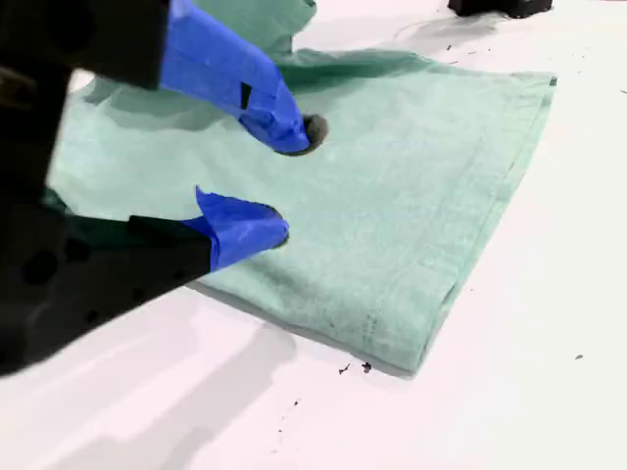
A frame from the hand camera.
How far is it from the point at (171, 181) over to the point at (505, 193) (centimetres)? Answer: The Euclidean distance from the point at (171, 181) to the point at (505, 193) measures 16.8 centimetres.
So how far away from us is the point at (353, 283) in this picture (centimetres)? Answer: The depth of the point at (353, 283) is 14.9 centimetres.
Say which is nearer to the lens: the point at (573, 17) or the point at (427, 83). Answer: Of the point at (573, 17) and the point at (427, 83), the one in front from the camera's view is the point at (427, 83).
